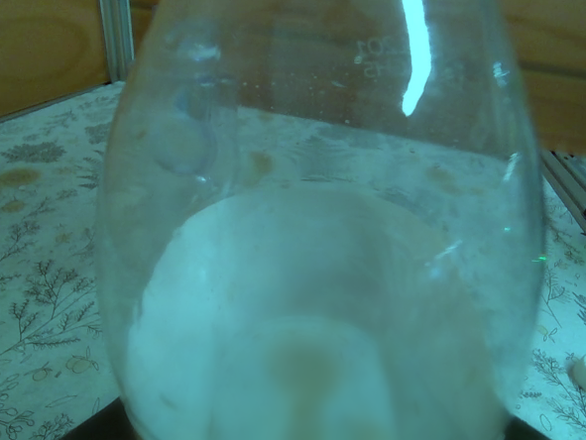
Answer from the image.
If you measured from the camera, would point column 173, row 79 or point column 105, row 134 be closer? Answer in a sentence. Checking point column 173, row 79 against point column 105, row 134, the one with less depth is point column 173, row 79.
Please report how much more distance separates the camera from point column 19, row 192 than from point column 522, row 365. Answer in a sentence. The extra depth of point column 19, row 192 over point column 522, row 365 is 10.7 cm.
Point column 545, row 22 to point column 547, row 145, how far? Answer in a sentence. In the real scene, point column 545, row 22 and point column 547, row 145 are separated by 19.0 cm, point to point.
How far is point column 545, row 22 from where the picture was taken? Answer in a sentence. The distance from the camera to point column 545, row 22 is 54.6 cm.
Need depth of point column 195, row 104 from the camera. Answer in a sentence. Point column 195, row 104 has a depth from the camera of 24.6 cm.
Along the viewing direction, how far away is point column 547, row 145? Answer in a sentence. The depth at point column 547, row 145 is 63.0 cm.
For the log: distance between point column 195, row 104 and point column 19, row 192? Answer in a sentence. Taking depth into account, point column 195, row 104 and point column 19, row 192 are 22.9 cm apart.
